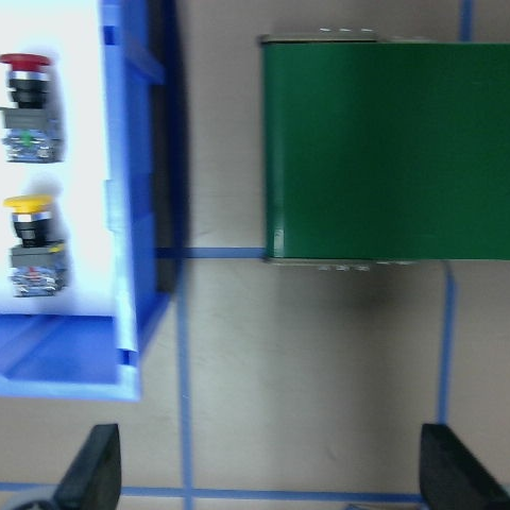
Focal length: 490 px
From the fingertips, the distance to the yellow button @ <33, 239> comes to 29.3cm.
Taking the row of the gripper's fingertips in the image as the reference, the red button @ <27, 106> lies above it.
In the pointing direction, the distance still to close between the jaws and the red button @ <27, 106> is 22.0cm.
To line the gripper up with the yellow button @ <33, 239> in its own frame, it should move 17.3cm left and 4.5cm up.
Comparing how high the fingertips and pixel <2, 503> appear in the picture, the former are higher.
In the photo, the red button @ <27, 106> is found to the left of the gripper.
